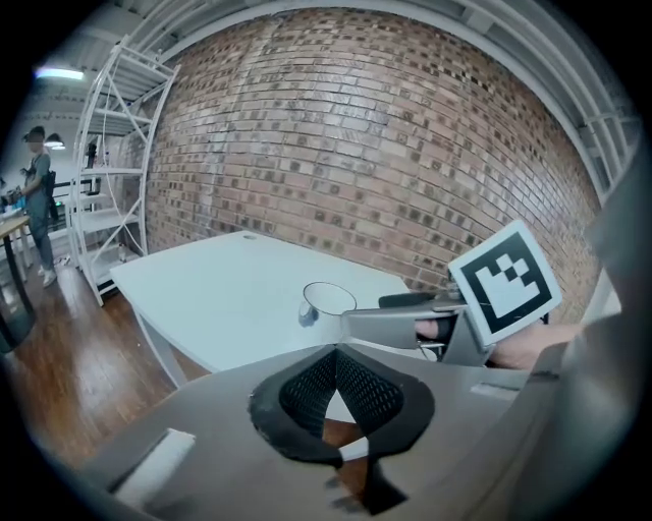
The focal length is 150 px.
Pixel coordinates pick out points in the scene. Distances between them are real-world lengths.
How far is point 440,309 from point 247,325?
0.868 feet

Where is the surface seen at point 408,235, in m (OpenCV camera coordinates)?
(0.347, -0.115, 0.632)

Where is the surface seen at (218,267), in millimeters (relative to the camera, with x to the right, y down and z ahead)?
(-291, 15, 354)

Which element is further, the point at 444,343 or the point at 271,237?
the point at 271,237

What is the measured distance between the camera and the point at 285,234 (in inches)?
27.90

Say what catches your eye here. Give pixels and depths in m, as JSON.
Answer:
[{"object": "cup", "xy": [326, 302], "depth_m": 0.244}]

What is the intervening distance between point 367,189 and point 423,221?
11.09 inches

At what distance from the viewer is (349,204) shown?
0.629 metres

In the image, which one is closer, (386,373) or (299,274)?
(386,373)

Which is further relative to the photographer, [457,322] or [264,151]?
[264,151]

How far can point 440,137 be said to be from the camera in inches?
18.69

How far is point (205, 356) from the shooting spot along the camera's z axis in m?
0.151

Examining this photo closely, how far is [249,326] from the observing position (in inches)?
8.92

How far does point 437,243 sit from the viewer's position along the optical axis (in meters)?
0.619

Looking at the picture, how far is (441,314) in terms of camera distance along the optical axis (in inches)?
3.87

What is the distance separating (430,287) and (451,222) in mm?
330

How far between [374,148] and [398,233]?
1.250 feet

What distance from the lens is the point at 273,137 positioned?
0.576 m
